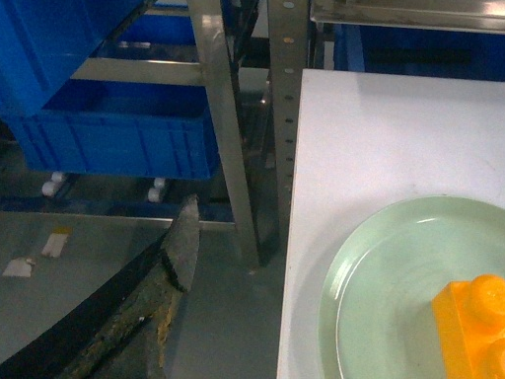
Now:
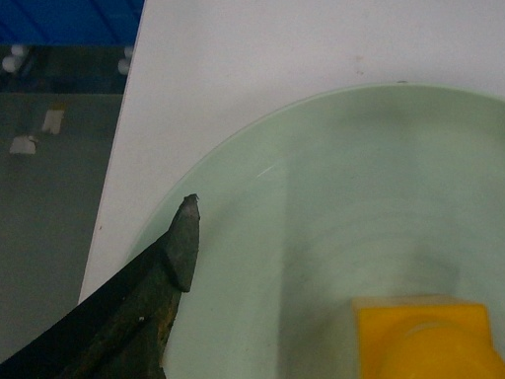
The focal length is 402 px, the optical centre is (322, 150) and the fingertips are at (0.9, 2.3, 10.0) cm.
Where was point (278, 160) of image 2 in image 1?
[386, 234]
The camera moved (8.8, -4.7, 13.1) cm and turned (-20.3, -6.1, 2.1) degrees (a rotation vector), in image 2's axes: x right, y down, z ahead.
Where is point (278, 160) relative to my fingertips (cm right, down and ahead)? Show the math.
Same point in image 1: (386, 234)
Lens distortion: small
Without the rotation = (386, 234) rotated by (20.3, 6.1, -2.1) degrees = (431, 87)
Shift in x = 431 - 278 = 153 px
Pixels from centre = 431 - 322 = 109 px
Depth = (focal length * move right - pixels from centre * move ahead) / shift = (402 * 8.8 - 109 * 13.1) / 153 = (3537.6 - 1427.9) / 153 = 2109.7 / 153 = 13.8 cm
Right of the camera = (x - centre x) * depth / focal length = (278 - 322) * 13.8 / 402 = -1.5 cm
Down from the camera = (y - centre y) * depth / focal length = (160 - 150) * 13.8 / 402 = 0.3 cm
Offset = (right, down, depth) - fingertips = (-1.5, 0.3, 13.8) - (0.9, 2.3, 10.0) = (-2.4, -2.0, 3.8) cm
Is that point where the fingertips would close? no
